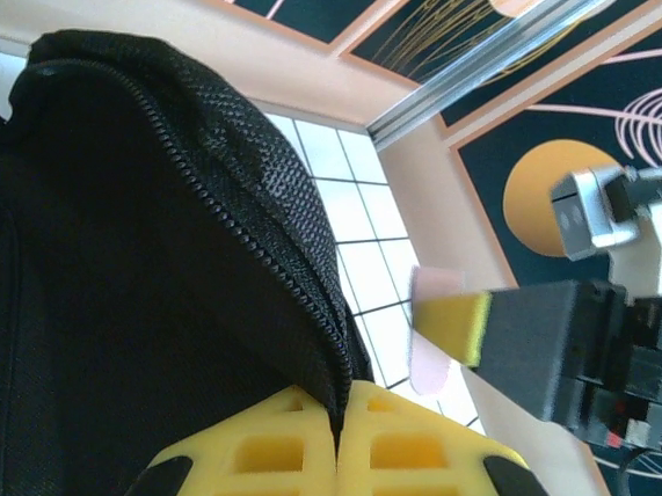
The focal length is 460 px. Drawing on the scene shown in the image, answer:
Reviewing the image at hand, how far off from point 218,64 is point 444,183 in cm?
44.2

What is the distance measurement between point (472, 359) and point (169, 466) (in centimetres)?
15.6

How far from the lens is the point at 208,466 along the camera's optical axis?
0.062 metres

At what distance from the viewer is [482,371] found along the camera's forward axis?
194 millimetres

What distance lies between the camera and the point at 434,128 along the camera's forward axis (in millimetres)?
821

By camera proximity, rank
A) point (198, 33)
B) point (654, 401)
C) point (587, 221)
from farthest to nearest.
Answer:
point (198, 33) > point (587, 221) > point (654, 401)

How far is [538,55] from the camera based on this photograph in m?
0.701

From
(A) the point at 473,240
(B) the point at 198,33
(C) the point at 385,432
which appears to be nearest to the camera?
(C) the point at 385,432

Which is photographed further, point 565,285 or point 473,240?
point 473,240

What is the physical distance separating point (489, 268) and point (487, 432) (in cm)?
25.9

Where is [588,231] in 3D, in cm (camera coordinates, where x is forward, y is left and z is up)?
(22.5, -12.6, 0.8)

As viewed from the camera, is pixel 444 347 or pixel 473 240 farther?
pixel 473 240

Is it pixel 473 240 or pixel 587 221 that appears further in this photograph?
pixel 473 240

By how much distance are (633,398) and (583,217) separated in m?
0.086

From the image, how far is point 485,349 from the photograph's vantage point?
195 mm

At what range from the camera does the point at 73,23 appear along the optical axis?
16.48 inches

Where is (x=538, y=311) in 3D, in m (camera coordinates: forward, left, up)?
(0.193, -0.087, -0.026)

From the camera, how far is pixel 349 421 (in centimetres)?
7.5

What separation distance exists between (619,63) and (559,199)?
53.1cm

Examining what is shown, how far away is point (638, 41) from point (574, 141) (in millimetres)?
150

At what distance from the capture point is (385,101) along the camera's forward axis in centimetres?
79.8

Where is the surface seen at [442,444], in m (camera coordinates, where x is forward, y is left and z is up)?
(0.069, -0.017, -0.029)

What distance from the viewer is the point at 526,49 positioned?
0.700 m
